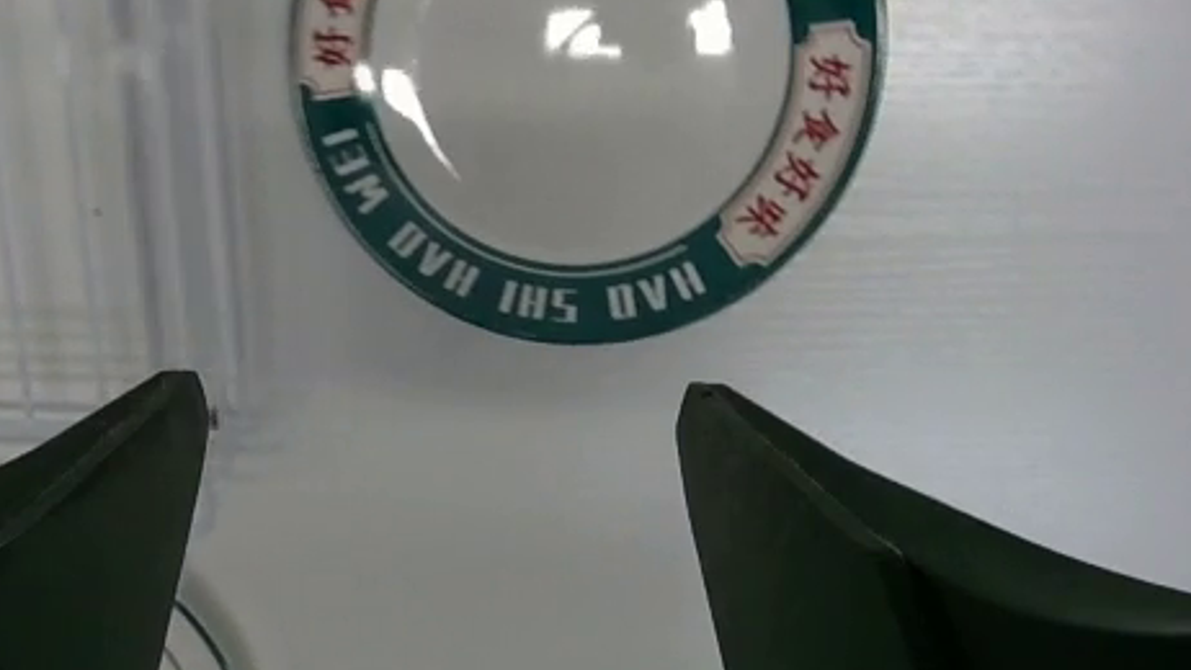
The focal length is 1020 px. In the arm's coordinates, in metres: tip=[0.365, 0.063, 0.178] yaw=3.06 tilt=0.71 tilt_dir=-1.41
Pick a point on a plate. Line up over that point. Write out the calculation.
Plate: at (591, 11)
Going straight down, the gripper lands at: (556, 222)
Error right in the image ~ 0.011 m
Error up in the image ~ 0.067 m
Image right, in the arm's axes = (cos(yaw), sin(yaw)) = (cos(3.06), sin(3.06)) = (-0.997, 0.082)
Image up, in the arm's axes = (-sin(yaw), cos(yaw)) = (-0.082, -0.997)
Move = error right * image right + error up * image up = 0.011 * (-0.997, 0.082) + 0.067 * (-0.082, -0.997) = (-0.016, -0.066) m
Goal = tip + move = (0.365, 0.063) + (-0.016, -0.066) = (0.349, -0.003) m
Distance to move = sqrt((-0.016)**2 + (-0.066)**2) = 0.068 m
Already lined up (within 0.02 m)? 0.068 >= 0.02, so no
